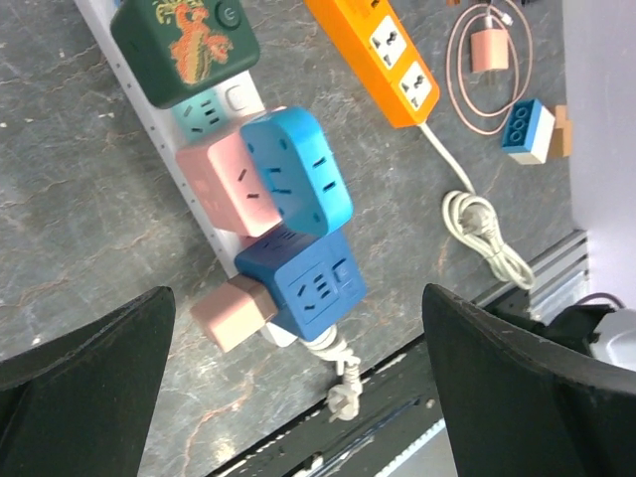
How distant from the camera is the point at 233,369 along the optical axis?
350mm

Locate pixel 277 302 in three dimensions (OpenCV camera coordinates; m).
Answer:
(-0.026, 0.041, 0.278)

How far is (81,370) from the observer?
0.279 feet

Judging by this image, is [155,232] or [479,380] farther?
[155,232]

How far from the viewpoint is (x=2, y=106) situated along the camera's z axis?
24.0 centimetres

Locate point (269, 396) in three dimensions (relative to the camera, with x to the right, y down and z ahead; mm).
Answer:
(-43, 138, 375)

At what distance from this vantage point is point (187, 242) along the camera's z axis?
0.32 meters

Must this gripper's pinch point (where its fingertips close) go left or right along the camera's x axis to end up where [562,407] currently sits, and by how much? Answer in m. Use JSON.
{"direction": "right", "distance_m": 0.047}

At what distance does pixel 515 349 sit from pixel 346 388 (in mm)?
337

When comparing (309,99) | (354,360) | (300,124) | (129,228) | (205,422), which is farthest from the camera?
(354,360)

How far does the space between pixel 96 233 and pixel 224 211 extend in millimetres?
91

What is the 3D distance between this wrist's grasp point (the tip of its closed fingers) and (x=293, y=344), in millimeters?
248

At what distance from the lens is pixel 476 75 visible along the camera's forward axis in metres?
0.51

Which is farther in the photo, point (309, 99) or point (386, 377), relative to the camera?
point (386, 377)

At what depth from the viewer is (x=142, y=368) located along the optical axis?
0.12 metres

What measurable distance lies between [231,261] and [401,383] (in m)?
0.27

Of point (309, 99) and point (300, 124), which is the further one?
point (309, 99)

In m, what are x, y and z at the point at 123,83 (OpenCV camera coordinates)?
(-0.125, -0.099, 0.270)

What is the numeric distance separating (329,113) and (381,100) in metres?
0.06

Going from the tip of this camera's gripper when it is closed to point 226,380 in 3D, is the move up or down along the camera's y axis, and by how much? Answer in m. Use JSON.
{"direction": "down", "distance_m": 0.096}

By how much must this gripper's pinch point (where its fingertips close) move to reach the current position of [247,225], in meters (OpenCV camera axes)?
(-0.033, -0.027, 0.099)

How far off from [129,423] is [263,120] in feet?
0.47

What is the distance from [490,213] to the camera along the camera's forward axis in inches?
19.58

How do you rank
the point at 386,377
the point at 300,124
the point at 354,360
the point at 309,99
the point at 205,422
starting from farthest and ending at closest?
the point at 386,377, the point at 354,360, the point at 309,99, the point at 205,422, the point at 300,124

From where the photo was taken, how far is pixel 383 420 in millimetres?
467

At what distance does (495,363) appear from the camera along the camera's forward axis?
94mm

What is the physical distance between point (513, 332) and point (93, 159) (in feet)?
0.87
